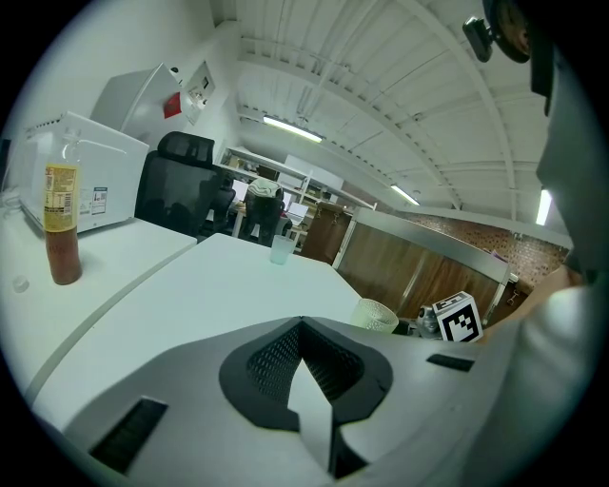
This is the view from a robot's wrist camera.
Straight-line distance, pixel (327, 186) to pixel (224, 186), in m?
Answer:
2.293 meters.
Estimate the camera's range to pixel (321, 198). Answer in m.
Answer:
3.357 meters.
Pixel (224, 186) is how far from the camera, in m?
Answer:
1.769 meters.
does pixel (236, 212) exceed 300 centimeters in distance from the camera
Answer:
No.
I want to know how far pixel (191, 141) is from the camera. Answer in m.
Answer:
0.598 meters.
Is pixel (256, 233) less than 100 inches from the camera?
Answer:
Yes.
